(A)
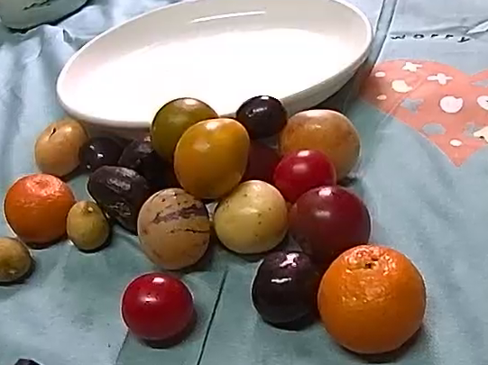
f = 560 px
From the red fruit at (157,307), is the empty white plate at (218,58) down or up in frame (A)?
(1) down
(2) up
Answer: 2
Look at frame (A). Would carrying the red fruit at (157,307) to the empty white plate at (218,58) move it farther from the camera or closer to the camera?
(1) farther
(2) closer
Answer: 1
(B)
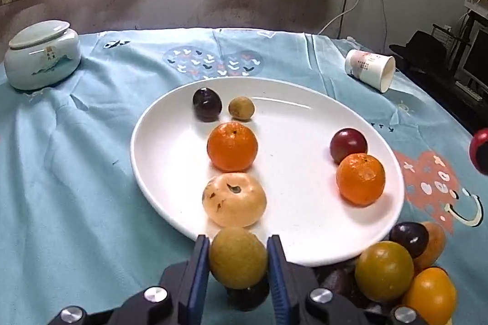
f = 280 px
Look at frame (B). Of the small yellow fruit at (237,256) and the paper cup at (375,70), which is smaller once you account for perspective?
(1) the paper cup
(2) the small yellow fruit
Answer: 2
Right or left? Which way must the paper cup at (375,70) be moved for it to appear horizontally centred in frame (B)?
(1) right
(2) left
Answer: 2
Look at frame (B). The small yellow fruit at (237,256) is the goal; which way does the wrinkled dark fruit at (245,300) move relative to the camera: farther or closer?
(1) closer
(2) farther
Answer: 1
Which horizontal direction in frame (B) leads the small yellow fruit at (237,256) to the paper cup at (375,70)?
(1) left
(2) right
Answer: 2
